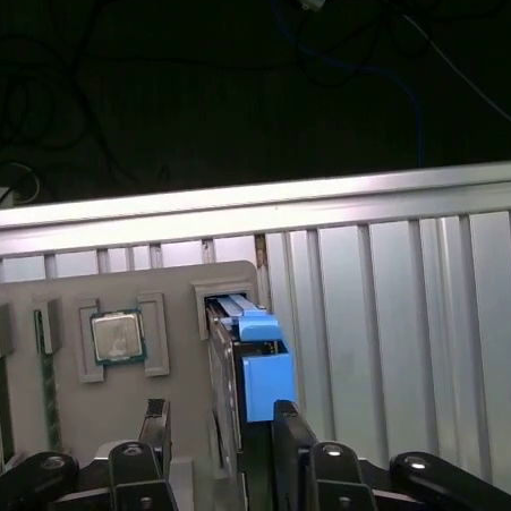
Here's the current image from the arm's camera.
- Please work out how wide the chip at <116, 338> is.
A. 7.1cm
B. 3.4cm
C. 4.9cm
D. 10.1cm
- B. 3.4cm
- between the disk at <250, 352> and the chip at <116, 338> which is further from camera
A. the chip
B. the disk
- A. the chip
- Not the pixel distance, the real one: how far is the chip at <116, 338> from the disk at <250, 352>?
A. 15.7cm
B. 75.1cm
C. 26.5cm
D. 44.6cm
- A. 15.7cm
